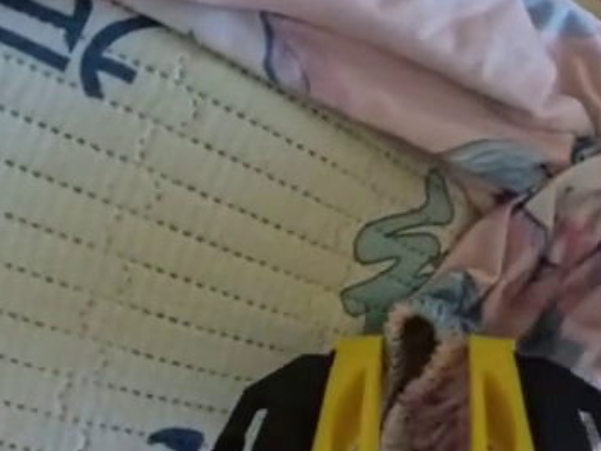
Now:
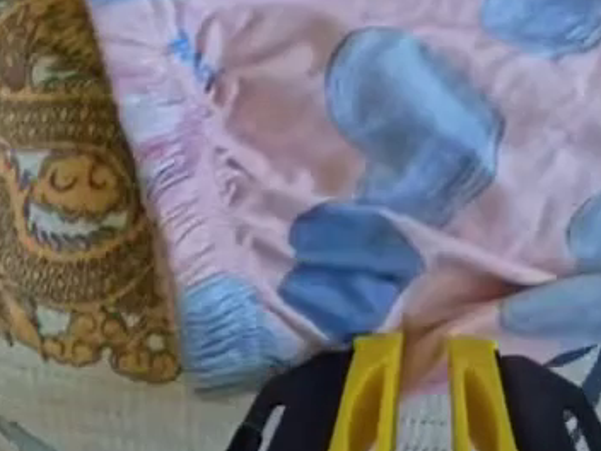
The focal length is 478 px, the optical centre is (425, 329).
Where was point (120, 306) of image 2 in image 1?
moved
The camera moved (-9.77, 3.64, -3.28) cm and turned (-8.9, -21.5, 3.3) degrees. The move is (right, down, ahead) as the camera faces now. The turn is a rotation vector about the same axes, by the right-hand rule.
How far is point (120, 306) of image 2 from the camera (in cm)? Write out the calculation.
Same point in image 1: it moved, so can't triangulate
Depth: about 12.0 cm
